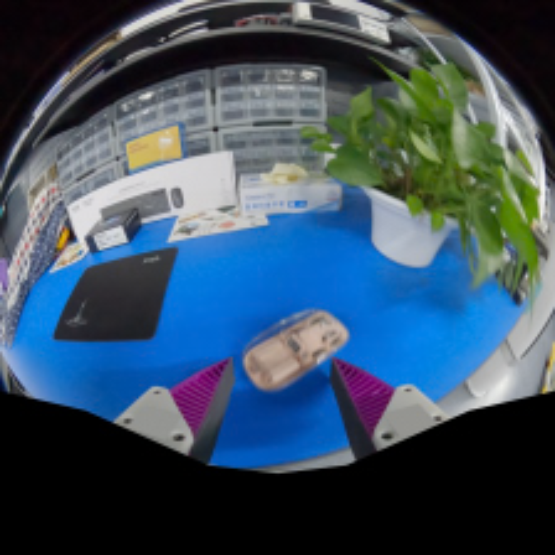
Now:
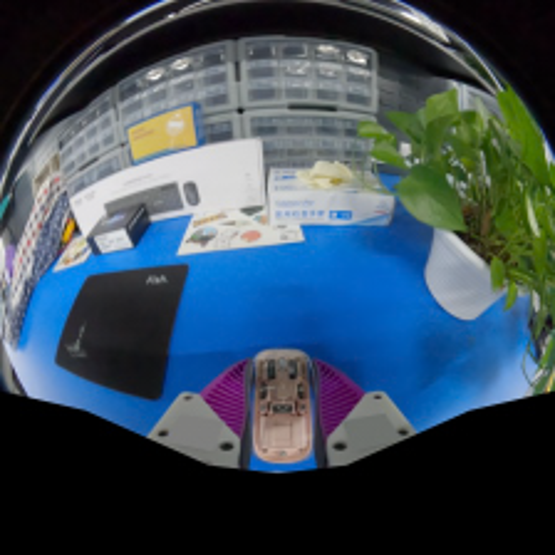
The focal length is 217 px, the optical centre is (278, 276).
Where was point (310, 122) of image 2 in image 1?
[271, 135]
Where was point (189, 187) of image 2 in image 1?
[175, 192]
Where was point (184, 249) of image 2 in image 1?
[173, 237]
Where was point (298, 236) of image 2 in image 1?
[264, 222]
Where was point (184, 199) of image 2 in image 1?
[171, 202]
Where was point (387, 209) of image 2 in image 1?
[336, 196]
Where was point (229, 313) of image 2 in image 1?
[212, 272]
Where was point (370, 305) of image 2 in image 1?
[323, 259]
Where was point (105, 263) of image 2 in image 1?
[102, 257]
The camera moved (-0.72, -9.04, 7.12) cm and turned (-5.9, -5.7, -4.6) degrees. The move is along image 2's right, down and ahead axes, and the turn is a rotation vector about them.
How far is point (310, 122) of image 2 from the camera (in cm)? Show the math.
Same point in image 1: (271, 135)
Lens distortion: too large to triangulate
Depth by eye ≈ 35.7 cm
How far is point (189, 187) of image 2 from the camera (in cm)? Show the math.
Same point in image 1: (175, 192)
Lens distortion: too large to triangulate
Depth by eye ≈ 37.8 cm
